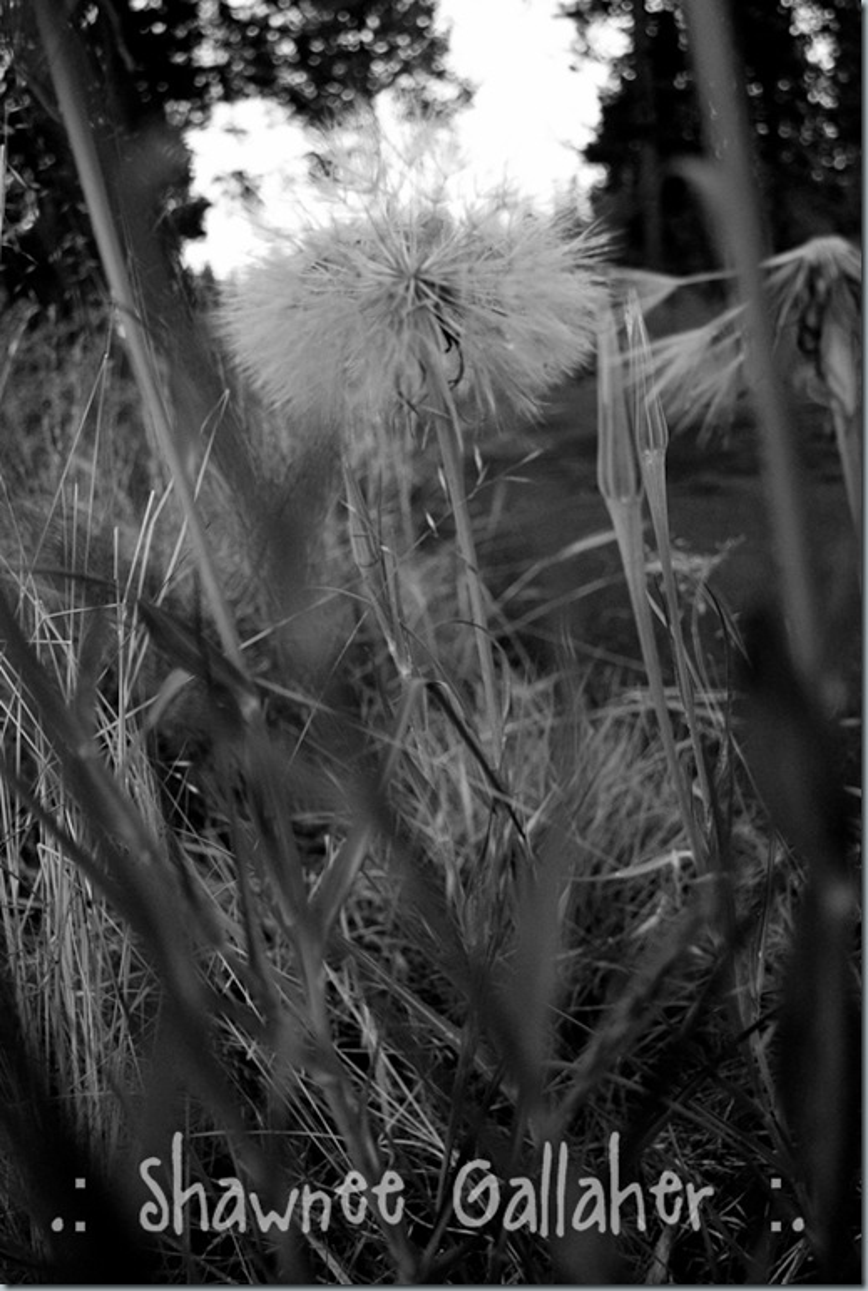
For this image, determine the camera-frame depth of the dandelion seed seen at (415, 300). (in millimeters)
410 millimeters
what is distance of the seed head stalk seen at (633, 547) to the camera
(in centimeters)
34.8 centimeters
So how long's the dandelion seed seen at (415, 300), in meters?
0.091 meters
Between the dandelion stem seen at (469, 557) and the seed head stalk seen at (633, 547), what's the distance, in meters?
0.047 meters
